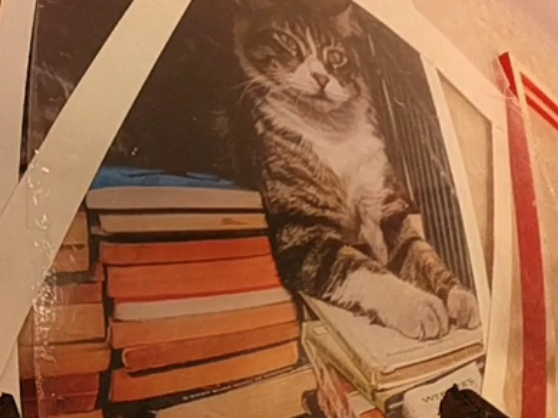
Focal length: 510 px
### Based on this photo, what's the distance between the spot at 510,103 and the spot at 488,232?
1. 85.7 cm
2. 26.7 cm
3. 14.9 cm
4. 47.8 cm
3

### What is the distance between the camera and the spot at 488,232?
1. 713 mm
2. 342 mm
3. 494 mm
2

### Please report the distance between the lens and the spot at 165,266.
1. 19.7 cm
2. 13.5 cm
1

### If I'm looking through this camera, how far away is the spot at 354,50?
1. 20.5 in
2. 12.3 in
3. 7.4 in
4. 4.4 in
2

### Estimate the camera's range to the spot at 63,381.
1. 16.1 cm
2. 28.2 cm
1

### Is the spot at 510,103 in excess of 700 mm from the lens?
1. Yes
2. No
2

